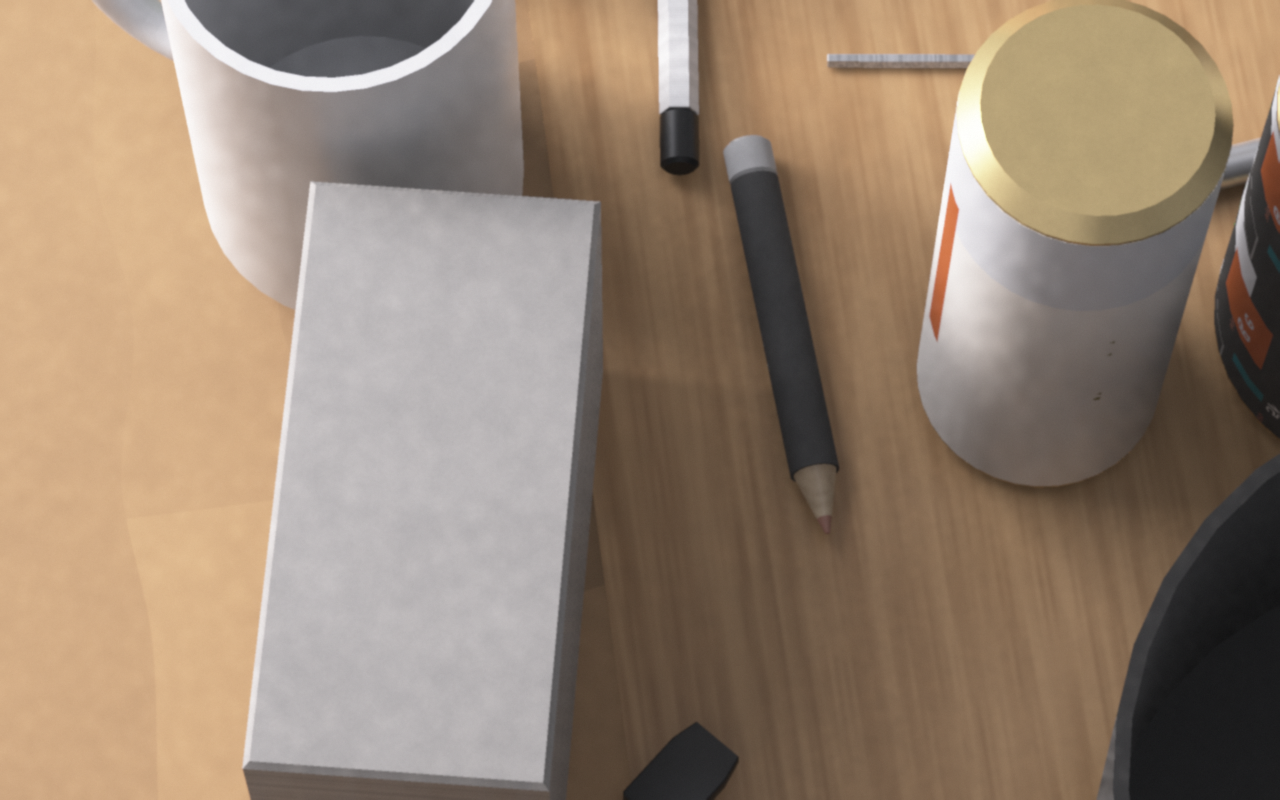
Distance, the pen seen at <783, 322> to the block seen at <430, 500>, in inches?
5.0 inches
Give me the direct distance from the surface at <939, 129> to the can seen at <1069, 237>. In inches, please.
6.2 inches
Kindly provide the distance between the surface at <1124, 393> and the surface at <380, 221>. In inches, please.
6.2 inches
Is the pen seen at <783, 322> nearer than 60 inches to the camera or not?
yes
Say the depth of the surface at <380, 221>. In inches, please.
34.4 inches
what depth is the can seen at <1069, 237> at
In inches, please.
32.5 inches
